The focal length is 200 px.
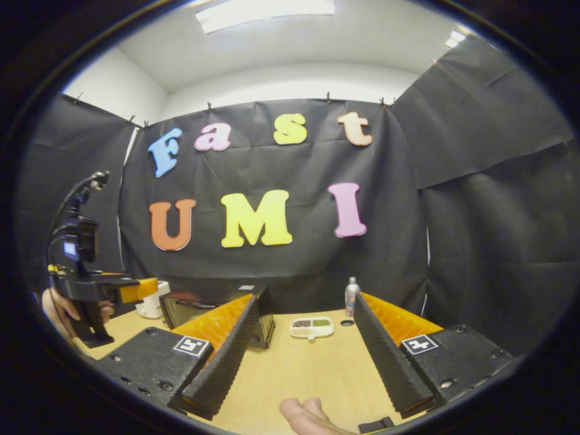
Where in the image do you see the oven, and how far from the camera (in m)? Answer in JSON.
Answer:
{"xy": [186, 311], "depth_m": 0.485}

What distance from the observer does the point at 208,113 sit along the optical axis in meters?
1.023

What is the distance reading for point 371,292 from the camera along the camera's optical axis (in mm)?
832

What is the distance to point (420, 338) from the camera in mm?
59

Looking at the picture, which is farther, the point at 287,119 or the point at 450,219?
the point at 287,119

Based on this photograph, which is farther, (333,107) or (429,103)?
(333,107)

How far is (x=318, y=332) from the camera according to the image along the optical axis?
0.553m

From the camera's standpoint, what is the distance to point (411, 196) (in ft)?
2.830

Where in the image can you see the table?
(307, 369)

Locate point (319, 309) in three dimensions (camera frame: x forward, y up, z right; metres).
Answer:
(0.841, -0.509, 0.137)

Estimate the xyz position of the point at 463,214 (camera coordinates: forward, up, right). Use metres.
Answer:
(0.571, 0.019, 0.722)

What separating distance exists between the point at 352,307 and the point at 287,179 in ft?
2.390

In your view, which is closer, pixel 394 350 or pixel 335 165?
pixel 394 350

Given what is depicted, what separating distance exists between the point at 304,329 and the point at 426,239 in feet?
2.533

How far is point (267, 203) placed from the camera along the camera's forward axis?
934 mm

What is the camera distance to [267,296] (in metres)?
0.664

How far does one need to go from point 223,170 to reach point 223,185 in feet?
0.314

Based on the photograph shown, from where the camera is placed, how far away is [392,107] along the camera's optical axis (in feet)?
3.124

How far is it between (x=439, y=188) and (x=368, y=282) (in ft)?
2.051
